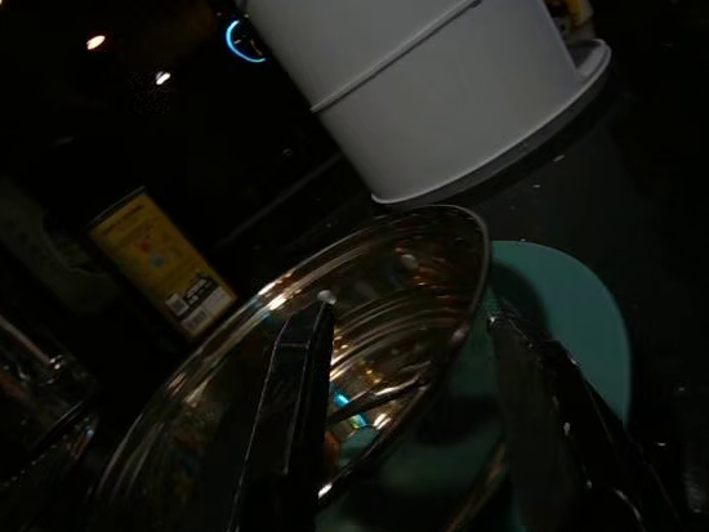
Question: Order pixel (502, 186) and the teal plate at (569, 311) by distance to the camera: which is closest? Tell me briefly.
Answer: Closer: the teal plate at (569, 311)

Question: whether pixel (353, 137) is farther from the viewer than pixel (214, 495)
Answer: Yes

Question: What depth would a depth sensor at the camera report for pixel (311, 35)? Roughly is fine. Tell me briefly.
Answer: 39 cm, roughly.

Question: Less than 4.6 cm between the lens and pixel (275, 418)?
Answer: No

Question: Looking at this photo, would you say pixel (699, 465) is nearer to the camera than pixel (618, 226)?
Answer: Yes

